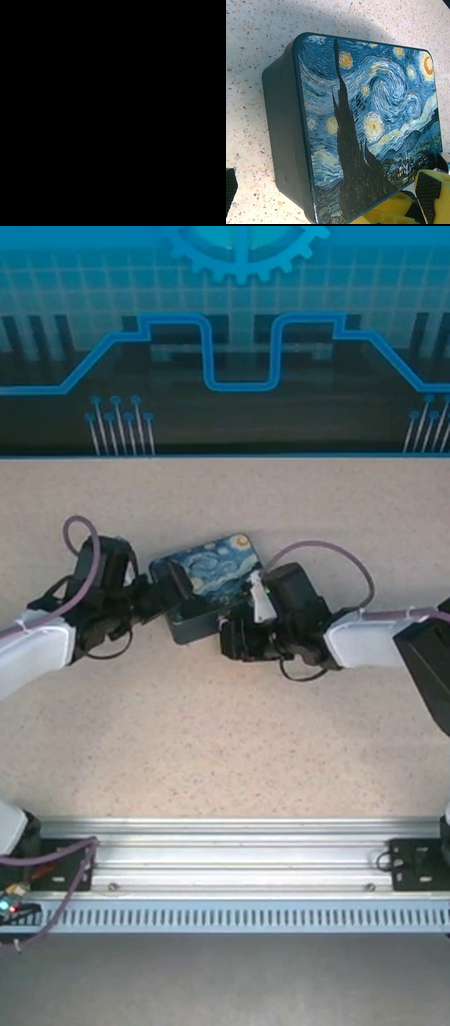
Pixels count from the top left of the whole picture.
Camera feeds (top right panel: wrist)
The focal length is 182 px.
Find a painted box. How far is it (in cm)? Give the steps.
Pixel: (368, 117)
Edge pixels: (344, 38), (363, 213)
Span in the image = √((363 − 344)² + (213 − 38)²) = 176 px
True span ≈ 12.8 cm
Distance from the camera = focal length × true span ÷ span in the image = 182 × 12.8 ÷ 176 = 13.2 cm
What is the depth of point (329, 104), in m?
0.119
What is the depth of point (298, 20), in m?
0.196
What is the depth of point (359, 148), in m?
0.132
